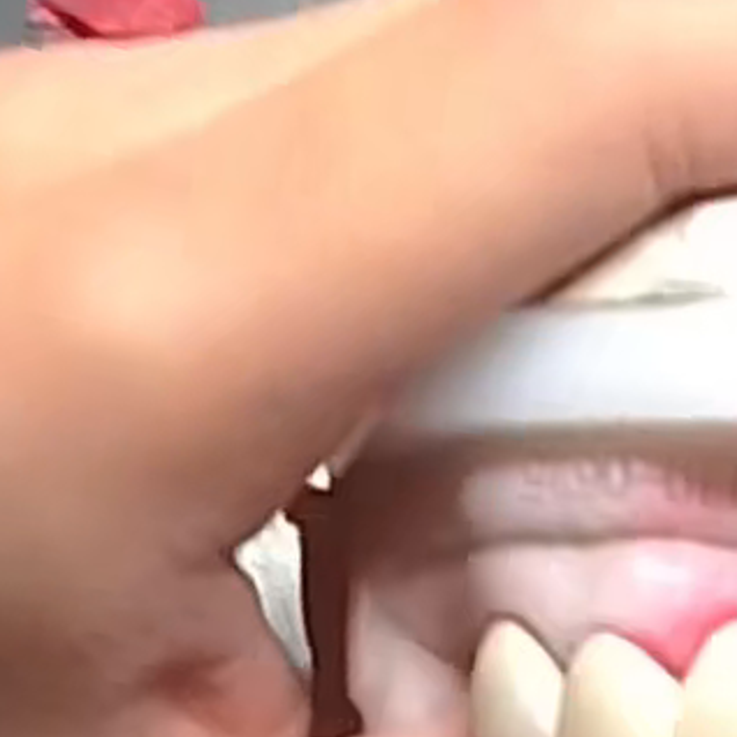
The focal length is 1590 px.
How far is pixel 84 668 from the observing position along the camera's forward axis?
0.306ft

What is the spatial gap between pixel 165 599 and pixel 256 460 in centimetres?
1.0

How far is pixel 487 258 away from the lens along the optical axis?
8.6 centimetres

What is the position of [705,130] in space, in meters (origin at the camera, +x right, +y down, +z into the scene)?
(0.019, -0.013, 0.086)

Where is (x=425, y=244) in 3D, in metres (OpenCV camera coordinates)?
(0.003, -0.007, 0.085)

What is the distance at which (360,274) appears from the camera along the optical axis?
86mm

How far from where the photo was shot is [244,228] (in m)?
0.086

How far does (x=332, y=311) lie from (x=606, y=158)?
0.056ft

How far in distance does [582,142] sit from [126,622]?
0.038 meters

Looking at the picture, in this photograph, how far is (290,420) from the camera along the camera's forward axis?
3.55 inches

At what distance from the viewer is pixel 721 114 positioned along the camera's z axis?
0.282 ft

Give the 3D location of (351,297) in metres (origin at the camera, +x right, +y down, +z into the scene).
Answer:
(-0.001, -0.004, 0.086)

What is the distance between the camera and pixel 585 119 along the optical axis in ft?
0.278

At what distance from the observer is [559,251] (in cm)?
8.8

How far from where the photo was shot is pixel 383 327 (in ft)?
0.288
